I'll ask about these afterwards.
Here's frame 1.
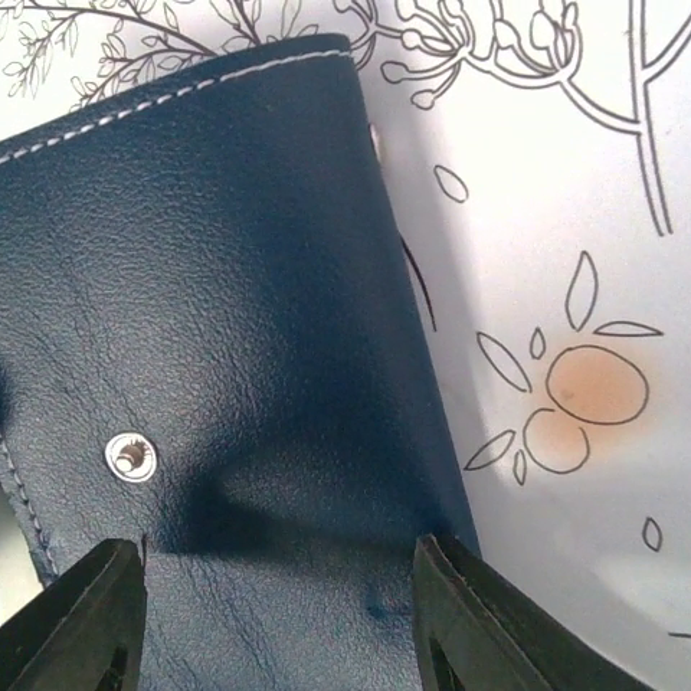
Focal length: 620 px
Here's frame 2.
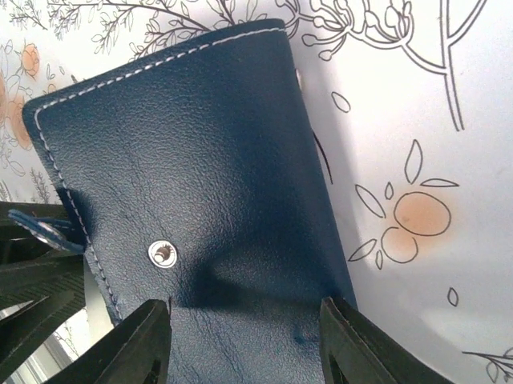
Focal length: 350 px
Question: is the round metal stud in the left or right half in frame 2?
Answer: Left

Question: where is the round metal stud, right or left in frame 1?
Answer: Left

